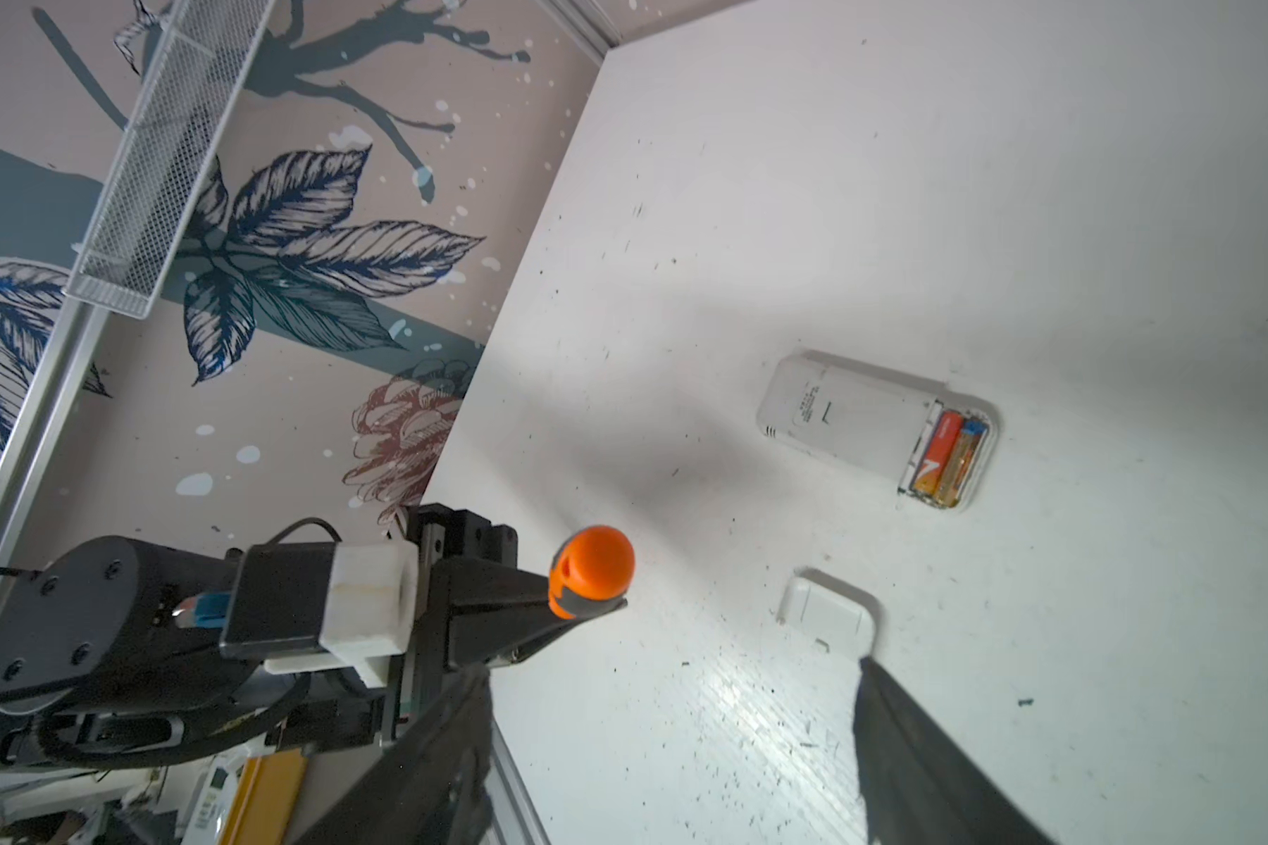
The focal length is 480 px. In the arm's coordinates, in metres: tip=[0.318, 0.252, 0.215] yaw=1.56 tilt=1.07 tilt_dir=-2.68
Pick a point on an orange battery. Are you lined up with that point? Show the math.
Orange battery: at (946, 432)
Where the gripper would land if it went straight down: (929, 659)
Gap right in the picture ~ 0.034 m
Gap up in the picture ~ 0.098 m
Picture right, in the arm's axes = (cos(yaw), sin(yaw)) = (cos(1.56), sin(1.56)) = (0.011, 1.000)
Picture up, in the arm's axes = (-sin(yaw), cos(yaw)) = (-1.000, 0.011)
Move = gap right * picture right + gap up * picture up = 0.034 * (0.011, 1.000) + 0.098 * (-1.000, 0.011) = (-0.098, 0.035) m
Goal = tip + move = (0.318, 0.252) + (-0.098, 0.035) = (0.220, 0.287) m
Distance to move = sqrt((-0.098)**2 + 0.035**2) = 0.104 m
Lined up (within 0.02 m)? 0.104 >= 0.02, so no
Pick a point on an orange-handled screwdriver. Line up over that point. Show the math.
Orange-handled screwdriver: at (594, 561)
Where the gripper would land if it went straight down: (929, 659)
Gap right in the picture ~ -0.040 m
Gap up in the picture ~ 0.028 m
Picture right, in the arm's axes = (cos(yaw), sin(yaw)) = (cos(1.56), sin(1.56)) = (0.011, 1.000)
Picture up, in the arm's axes = (-sin(yaw), cos(yaw)) = (-1.000, 0.011)
Move = gap right * picture right + gap up * picture up = -0.040 * (0.011, 1.000) + 0.028 * (-1.000, 0.011) = (-0.028, -0.040) m
Goal = tip + move = (0.318, 0.252) + (-0.028, -0.040) = (0.290, 0.212) m
Distance to move = sqrt((-0.028)**2 + (-0.040)**2) = 0.049 m
Lined up to begin with (within 0.02 m)? 0.049 >= 0.02, so no
